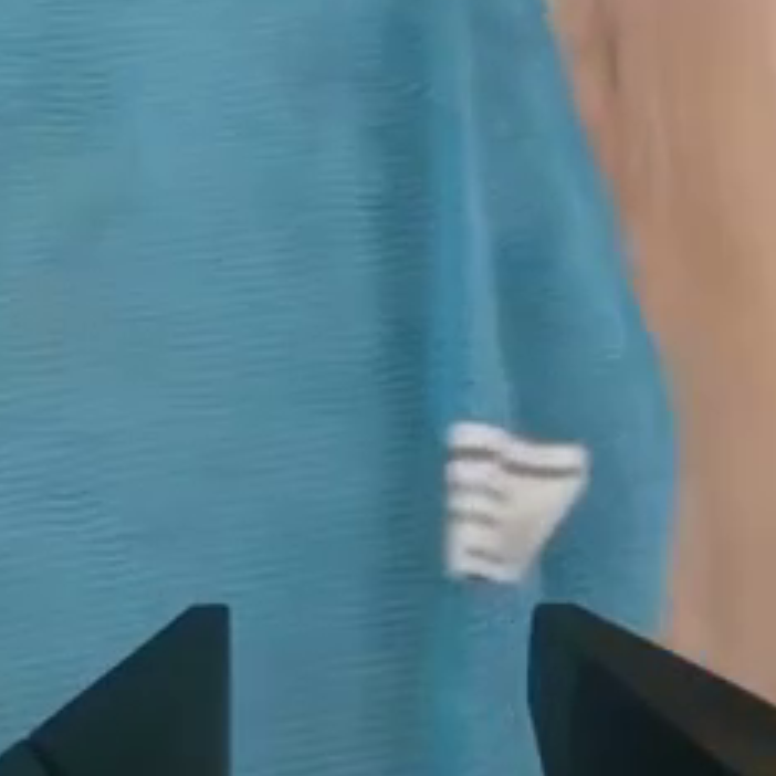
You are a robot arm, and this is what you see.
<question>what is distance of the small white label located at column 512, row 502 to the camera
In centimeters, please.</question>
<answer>Roughly 17.1 cm</answer>
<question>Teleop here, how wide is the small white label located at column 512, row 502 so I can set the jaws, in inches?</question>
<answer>Roughly 0.8 in</answer>
